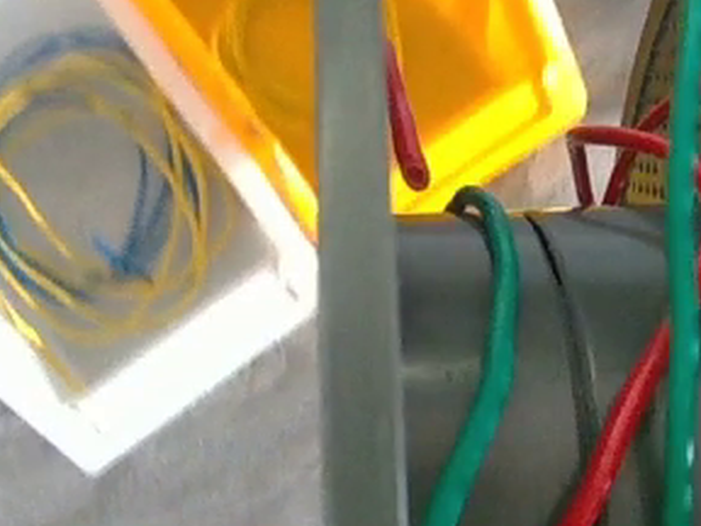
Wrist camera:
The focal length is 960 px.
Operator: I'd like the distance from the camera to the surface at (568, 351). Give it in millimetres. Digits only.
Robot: 114
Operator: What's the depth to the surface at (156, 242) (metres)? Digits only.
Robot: 0.397
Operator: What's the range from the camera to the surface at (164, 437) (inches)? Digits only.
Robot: 15.4
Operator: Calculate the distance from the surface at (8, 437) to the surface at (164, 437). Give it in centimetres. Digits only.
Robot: 6.9
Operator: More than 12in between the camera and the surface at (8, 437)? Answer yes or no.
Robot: yes
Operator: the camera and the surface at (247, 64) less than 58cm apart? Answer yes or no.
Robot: yes
